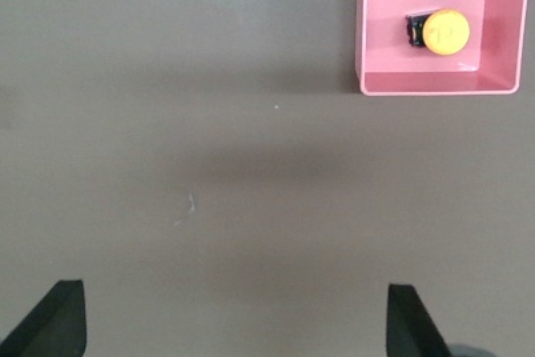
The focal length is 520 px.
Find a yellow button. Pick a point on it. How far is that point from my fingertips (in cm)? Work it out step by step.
Where the fingertips would meet: pixel (240, 297), depth ≈ 16.4 cm
Yellow button: pixel (447, 27), depth ≈ 43.6 cm
Forward = object depth - fingertip depth = 43.6 - 16.4 = 27.2 cm
Right of the fingertips ≈ 15.7 cm
Down from the fingertips ≈ -13.0 cm
Distance = √(forward² + right² + down²) = √(27.2² + 15.7² + (-13.0)²) = 34.0 cm
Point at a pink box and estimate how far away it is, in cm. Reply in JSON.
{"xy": [391, 67], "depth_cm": 52.4}
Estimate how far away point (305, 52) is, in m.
0.522
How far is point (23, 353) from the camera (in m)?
0.113
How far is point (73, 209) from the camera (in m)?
0.554
